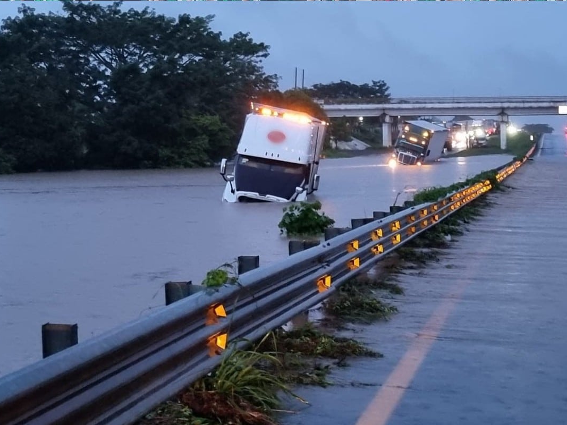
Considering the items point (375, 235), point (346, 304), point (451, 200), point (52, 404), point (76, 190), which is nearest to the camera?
point (52, 404)

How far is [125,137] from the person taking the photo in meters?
69.7

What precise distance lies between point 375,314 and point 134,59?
69.1m

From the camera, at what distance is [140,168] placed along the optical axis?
71.6 m

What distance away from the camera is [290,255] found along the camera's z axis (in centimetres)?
859

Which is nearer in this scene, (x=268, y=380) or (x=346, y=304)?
(x=268, y=380)

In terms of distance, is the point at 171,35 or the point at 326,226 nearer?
the point at 326,226

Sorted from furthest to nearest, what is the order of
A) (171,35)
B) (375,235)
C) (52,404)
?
(171,35), (375,235), (52,404)

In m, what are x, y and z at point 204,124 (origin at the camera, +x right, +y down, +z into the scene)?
(-5.55, -6.17, 72.66)

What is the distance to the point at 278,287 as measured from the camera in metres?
7.52

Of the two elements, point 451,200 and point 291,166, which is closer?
point 451,200

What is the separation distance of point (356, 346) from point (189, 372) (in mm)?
2353

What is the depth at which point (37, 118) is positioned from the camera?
218 feet

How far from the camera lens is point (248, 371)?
243 inches

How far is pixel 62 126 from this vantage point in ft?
219

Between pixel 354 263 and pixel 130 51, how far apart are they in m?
68.3

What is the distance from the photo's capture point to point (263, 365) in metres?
7.03

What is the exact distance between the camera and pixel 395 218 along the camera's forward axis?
1316cm

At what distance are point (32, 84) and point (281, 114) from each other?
3629cm

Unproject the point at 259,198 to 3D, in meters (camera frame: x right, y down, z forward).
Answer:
(-0.79, -0.46, 33.62)

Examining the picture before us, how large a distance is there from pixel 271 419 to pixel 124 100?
66830 mm

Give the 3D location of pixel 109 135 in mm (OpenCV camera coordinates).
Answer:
(-11734, -5185, 69944)

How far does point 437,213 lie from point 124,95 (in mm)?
55833
